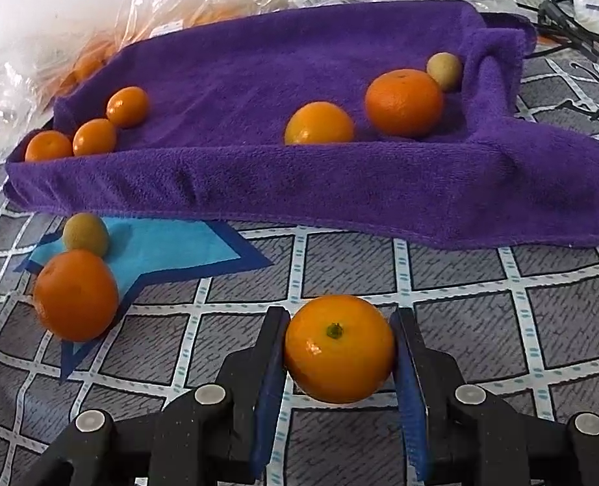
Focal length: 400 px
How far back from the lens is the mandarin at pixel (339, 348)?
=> 9 centimetres
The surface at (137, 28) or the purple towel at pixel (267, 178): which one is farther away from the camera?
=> the surface at (137, 28)
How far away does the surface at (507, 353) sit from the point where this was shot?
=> 12 centimetres
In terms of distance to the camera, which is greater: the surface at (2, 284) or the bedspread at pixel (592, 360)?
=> the surface at (2, 284)
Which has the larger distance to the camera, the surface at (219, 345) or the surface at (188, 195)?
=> the surface at (188, 195)
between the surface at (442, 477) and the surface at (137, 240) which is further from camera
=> the surface at (137, 240)
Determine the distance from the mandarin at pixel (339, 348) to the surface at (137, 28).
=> 46 centimetres
